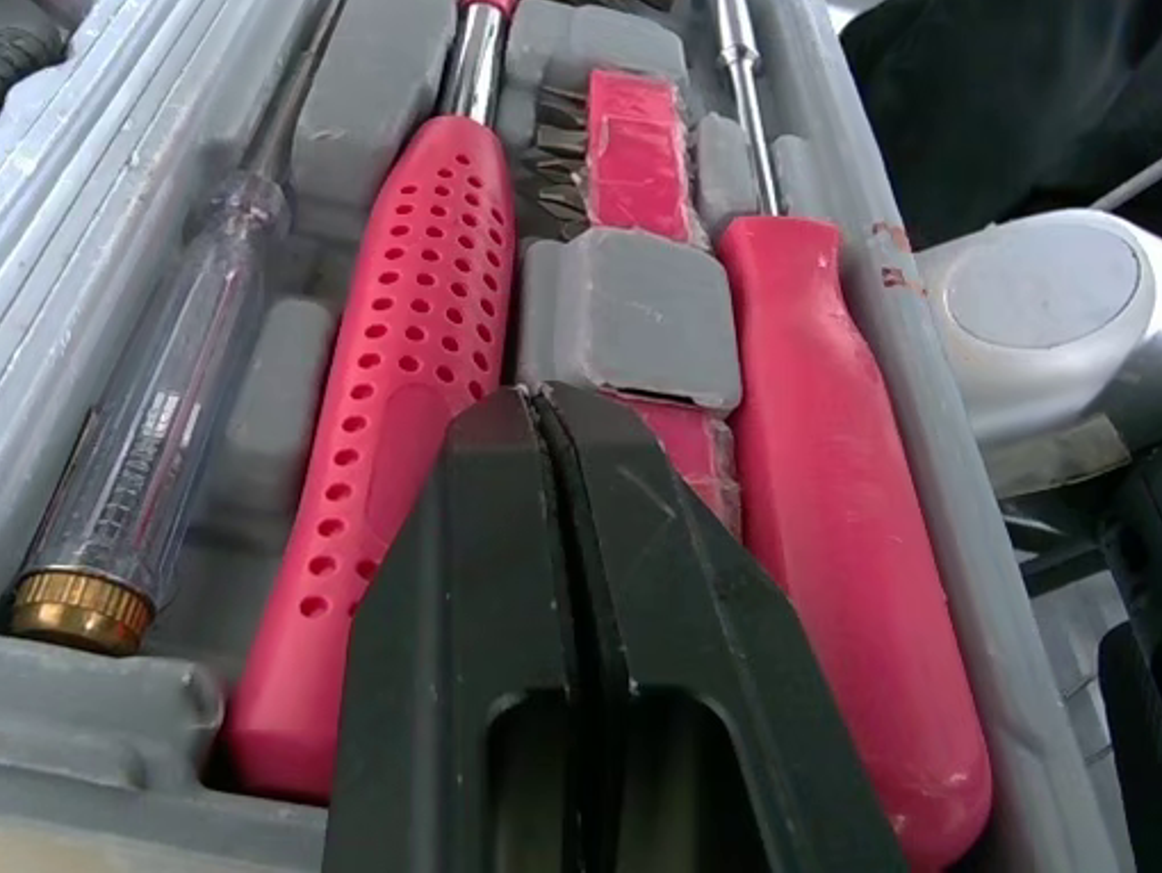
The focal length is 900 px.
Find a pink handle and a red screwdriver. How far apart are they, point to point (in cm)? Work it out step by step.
Pink handle: pixel (418, 349), depth ≈ 10.7 cm
Red screwdriver: pixel (835, 518), depth ≈ 10.0 cm
Gap in the image plane ≈ 5.0 cm
Depth gap = 10.7 - 10.0 = 0.7 cm
Total distance = sqrt(gap in the image plane^2 + depth gap^2) = sqrt(5.0^2 + 0.7^2) = 5.0 cm
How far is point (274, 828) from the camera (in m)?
0.073
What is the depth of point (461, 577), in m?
0.065
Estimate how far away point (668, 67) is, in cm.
16.7
